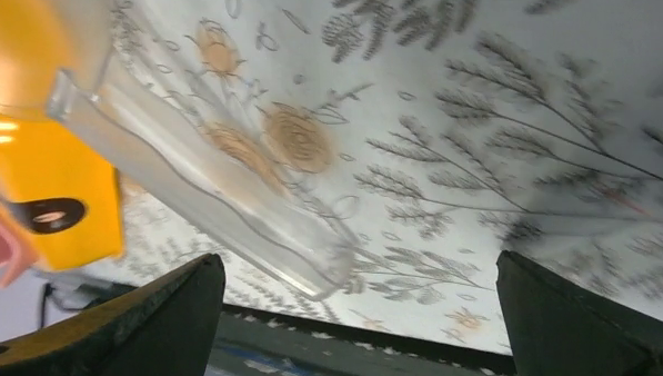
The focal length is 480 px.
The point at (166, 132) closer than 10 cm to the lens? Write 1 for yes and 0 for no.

0

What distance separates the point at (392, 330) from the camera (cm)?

23.1

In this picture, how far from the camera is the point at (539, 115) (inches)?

4.3

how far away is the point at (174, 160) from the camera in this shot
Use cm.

23.1

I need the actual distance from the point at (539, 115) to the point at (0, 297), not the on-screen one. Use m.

0.859

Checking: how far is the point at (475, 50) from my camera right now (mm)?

109

